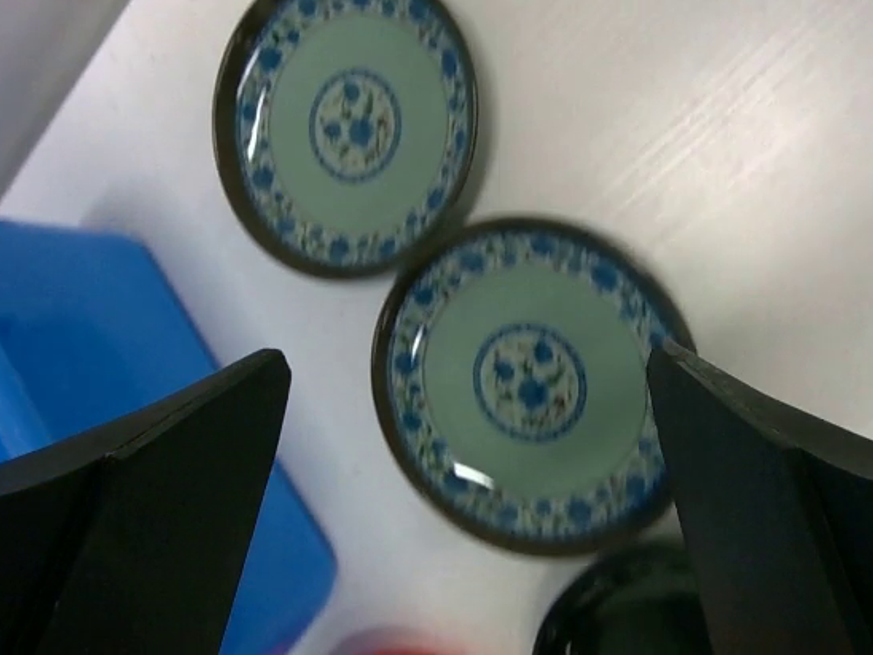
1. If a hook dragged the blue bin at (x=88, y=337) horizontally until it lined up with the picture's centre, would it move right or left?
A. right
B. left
A.
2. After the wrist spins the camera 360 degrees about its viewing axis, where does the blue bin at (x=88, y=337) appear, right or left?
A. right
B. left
B.
